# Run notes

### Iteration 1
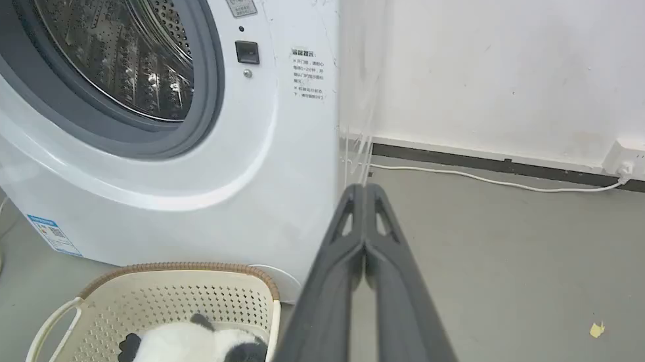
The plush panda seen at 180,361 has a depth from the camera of 0.45 m.
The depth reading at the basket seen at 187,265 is 0.53 m.
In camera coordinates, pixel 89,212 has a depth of 0.57 m.

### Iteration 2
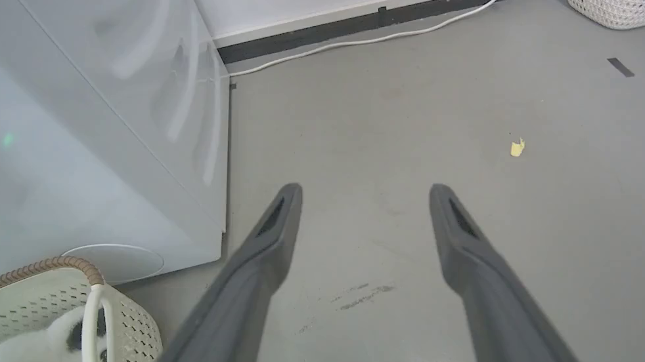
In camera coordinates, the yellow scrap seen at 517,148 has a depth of 0.52 m.
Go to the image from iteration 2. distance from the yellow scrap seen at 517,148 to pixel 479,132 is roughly 0.07 m
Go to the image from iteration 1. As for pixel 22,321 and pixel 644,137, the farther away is pixel 644,137.

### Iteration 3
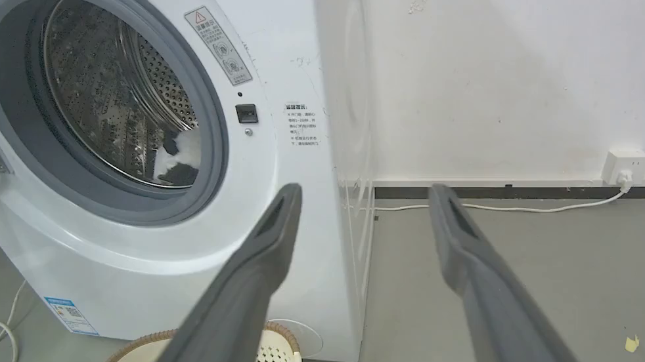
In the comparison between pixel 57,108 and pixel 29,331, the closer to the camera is pixel 57,108.

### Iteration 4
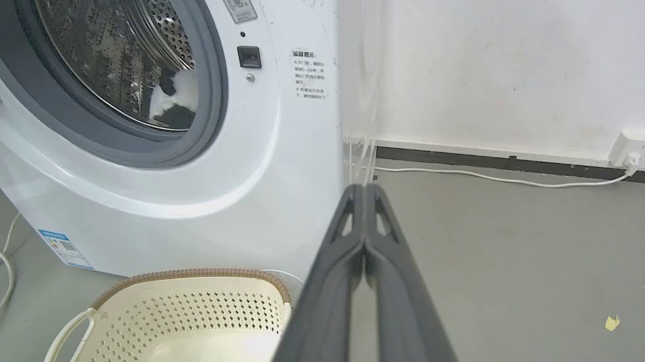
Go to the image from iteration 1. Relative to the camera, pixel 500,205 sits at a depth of 0.81 m.
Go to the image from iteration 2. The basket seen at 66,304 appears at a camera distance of 0.41 m.
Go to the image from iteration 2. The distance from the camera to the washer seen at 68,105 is 0.26 m.
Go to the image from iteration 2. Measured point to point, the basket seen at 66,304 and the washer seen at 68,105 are 0.29 m apart.
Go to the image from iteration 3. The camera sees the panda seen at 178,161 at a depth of 0.59 m.
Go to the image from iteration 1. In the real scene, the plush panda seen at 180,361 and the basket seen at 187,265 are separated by 0.14 m, point to point.
